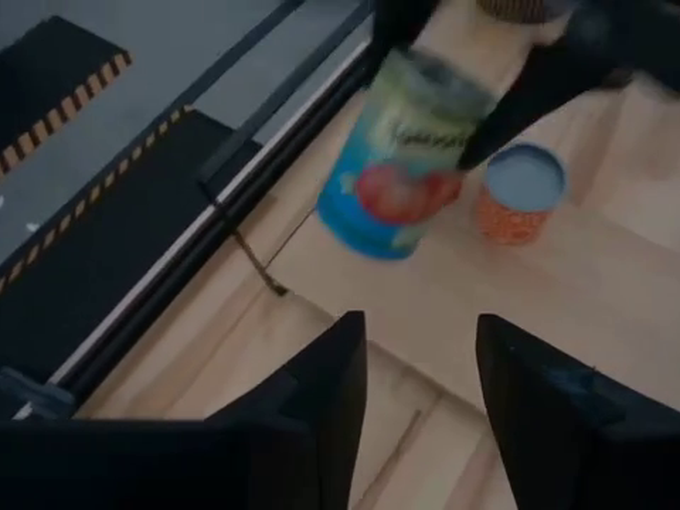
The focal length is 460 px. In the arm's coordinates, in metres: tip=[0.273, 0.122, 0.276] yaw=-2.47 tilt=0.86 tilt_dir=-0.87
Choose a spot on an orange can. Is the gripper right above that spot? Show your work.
Orange can: at (524, 182)
Going straight down, the gripper lands at: (417, 460)
Error right in the image ≈ 0.087 m
Error up in the image ≈ 0.183 m
Image right, in the arm's axes = (cos(yaw), sin(yaw)) = (cos(-2.47), sin(-2.47)) = (-0.783, -0.622)
Image up, in the arm's axes = (-sin(yaw), cos(yaw)) = (0.622, -0.783)
Move = error right × image right + error up × image up = 0.087 × (-0.783, -0.622) + 0.183 × (0.622, -0.783) = (0.046, -0.197) m
Target = tip + move = (0.273, 0.122) + (0.046, -0.197) = (0.319, -0.075) m
Distance to move = √(0.046² + (-0.197)²) = 0.202 m
Lined up (within 0.02 m)? 0.202 ≥ 0.02, so no
